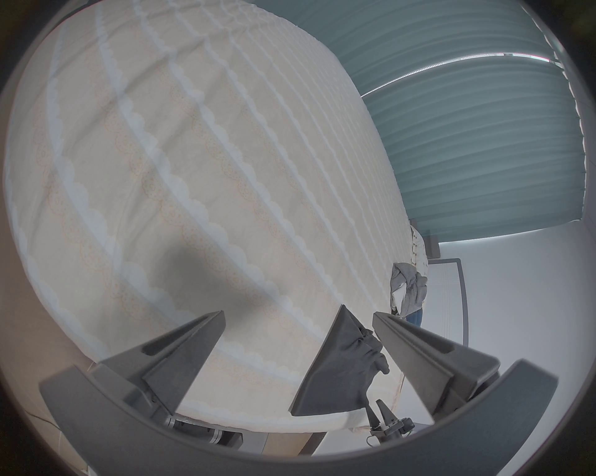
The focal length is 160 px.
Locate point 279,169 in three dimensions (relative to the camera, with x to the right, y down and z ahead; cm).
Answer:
(-2.5, -9.4, 21.1)

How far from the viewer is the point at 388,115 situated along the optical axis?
1030 millimetres

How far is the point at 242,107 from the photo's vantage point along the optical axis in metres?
0.173

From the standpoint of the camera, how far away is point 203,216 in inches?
5.37

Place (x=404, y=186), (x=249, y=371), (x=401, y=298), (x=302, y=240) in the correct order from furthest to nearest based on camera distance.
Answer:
(x=404, y=186)
(x=401, y=298)
(x=302, y=240)
(x=249, y=371)

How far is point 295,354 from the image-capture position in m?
0.193

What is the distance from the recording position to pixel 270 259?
0.611 feet

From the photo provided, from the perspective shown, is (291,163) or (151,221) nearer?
(151,221)

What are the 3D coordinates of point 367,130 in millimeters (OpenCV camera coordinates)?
(358, -545, 683)

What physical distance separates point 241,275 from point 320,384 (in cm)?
22.7

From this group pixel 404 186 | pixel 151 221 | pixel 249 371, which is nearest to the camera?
pixel 151 221

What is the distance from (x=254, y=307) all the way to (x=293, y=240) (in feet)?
0.323

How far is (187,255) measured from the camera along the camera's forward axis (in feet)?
0.401

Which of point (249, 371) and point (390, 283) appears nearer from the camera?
point (249, 371)

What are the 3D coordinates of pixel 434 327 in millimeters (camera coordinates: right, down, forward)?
(1038, 677, 885)

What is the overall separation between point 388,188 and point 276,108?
75.6cm

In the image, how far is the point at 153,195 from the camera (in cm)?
10.5

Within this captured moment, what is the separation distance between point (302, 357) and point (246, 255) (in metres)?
0.171

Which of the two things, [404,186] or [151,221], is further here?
[404,186]

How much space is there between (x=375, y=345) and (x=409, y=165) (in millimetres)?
1523

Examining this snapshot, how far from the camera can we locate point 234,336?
14.1cm

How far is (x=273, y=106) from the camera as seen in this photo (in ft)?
0.698

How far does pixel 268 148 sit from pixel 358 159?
36.6cm
